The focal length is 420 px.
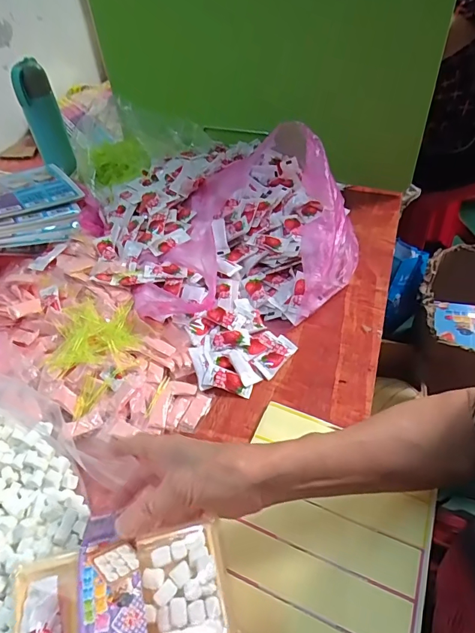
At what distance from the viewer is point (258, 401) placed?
0.473 m

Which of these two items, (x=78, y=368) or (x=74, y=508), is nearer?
(x=74, y=508)

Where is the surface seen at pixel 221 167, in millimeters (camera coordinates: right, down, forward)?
(-26, -235, 660)

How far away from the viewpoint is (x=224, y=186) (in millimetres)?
660

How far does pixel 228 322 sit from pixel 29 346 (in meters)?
0.244

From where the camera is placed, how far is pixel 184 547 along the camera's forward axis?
292 mm

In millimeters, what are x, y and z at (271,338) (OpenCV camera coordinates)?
(42, 27, 526)

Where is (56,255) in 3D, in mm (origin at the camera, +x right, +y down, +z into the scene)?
(-264, -90, 613)

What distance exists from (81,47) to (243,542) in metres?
1.422

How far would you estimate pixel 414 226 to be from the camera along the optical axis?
1.611 meters

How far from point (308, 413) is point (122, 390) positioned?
0.679ft

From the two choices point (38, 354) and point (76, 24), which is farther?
point (76, 24)

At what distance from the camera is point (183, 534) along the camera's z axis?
0.971 ft

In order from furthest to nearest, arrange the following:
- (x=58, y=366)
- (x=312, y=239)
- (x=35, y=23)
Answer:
(x=35, y=23), (x=312, y=239), (x=58, y=366)

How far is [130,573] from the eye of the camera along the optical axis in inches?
10.47

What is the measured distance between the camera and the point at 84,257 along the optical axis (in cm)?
60.1

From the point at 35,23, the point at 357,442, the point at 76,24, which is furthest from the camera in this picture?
the point at 76,24

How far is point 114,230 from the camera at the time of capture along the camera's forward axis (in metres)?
0.616

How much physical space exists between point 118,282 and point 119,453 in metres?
0.263

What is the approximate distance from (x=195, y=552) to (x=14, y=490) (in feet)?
0.740

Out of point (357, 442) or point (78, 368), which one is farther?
point (78, 368)

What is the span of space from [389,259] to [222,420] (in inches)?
13.92

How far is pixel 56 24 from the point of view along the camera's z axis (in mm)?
1133
